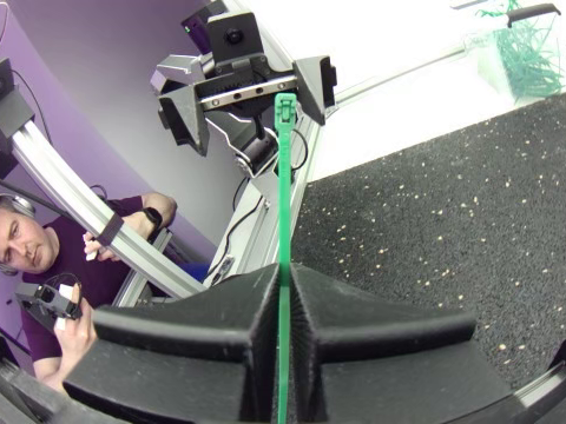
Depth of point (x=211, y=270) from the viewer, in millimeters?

Its depth is about 527 mm.

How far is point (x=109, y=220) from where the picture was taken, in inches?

Somewhere near 9.4 in.

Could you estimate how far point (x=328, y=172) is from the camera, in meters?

0.538 m.

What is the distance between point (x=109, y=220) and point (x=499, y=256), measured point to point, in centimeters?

About 40.7 cm, straight-line.

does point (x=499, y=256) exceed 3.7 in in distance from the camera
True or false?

True

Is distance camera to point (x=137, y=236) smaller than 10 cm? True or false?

False

